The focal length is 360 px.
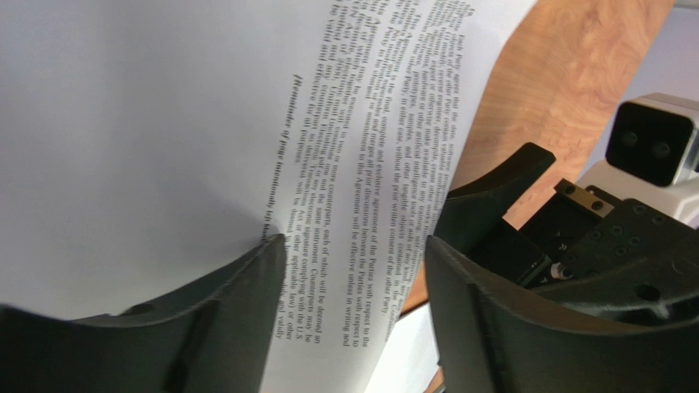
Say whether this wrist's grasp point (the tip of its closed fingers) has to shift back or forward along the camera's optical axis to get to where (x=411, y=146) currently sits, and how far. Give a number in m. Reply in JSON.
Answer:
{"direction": "forward", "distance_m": 0.026}

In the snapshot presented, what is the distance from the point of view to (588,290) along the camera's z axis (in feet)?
0.482

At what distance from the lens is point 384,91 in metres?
0.154

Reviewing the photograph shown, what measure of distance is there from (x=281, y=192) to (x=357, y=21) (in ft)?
0.226

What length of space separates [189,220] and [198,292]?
0.039 m

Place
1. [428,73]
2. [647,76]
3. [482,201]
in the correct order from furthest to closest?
[647,76], [482,201], [428,73]

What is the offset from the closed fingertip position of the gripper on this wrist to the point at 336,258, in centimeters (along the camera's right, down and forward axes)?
(-0.8, 0.9, 2.1)

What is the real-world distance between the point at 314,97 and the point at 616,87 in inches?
21.88

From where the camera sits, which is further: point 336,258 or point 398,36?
point 336,258

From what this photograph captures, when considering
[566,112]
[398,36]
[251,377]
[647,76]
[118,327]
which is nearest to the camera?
[118,327]

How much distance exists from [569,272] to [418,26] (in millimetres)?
149

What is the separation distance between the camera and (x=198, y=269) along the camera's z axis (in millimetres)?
127

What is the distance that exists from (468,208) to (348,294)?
92mm

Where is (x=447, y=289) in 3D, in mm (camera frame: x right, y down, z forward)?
(29, 28, 112)

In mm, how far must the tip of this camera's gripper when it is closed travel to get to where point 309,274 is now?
32

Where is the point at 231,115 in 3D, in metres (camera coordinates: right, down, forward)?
(-0.038, -0.026, 0.109)

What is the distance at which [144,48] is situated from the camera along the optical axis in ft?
0.279

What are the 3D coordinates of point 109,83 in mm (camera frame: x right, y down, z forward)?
(-58, -28, 83)

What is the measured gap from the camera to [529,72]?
0.854 feet

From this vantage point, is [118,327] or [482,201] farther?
[482,201]

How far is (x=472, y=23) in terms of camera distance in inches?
6.55

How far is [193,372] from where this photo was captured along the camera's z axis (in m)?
0.064

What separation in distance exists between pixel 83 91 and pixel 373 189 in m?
0.116

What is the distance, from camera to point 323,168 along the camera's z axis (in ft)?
0.487

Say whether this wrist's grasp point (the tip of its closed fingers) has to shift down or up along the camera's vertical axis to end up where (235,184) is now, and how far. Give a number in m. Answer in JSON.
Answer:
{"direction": "up", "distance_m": 0.024}

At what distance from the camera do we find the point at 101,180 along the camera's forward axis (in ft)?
0.301
